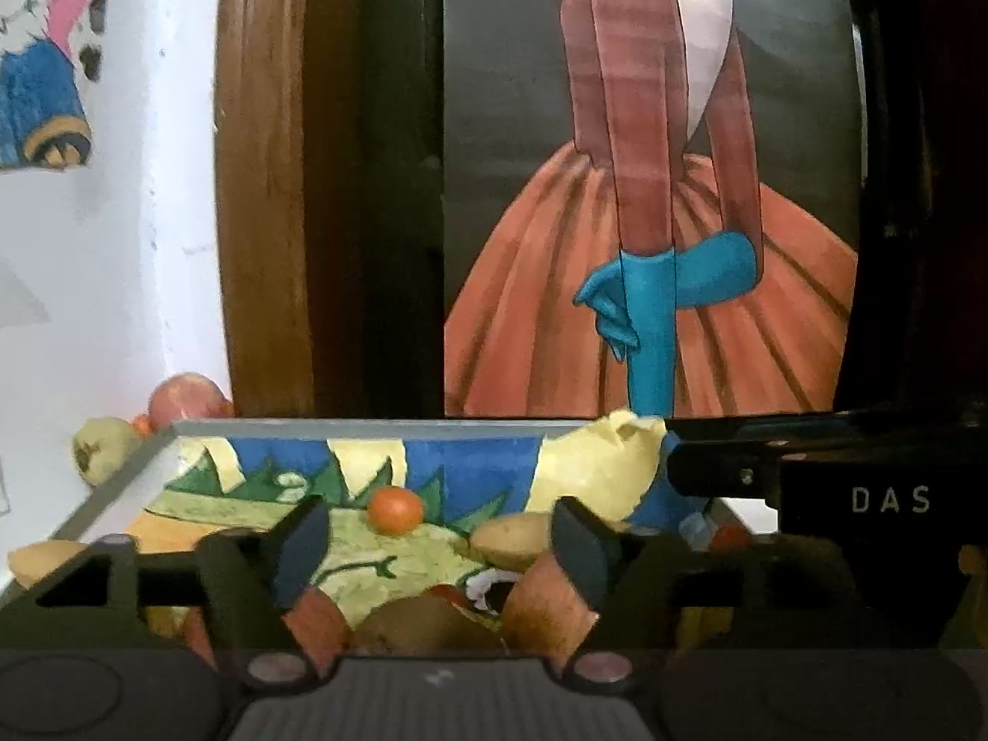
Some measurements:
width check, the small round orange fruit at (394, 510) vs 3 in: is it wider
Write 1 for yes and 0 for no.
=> 0
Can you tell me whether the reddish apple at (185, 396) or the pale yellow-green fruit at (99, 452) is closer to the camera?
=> the pale yellow-green fruit
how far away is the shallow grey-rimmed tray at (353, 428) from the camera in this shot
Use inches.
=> 15.5 in
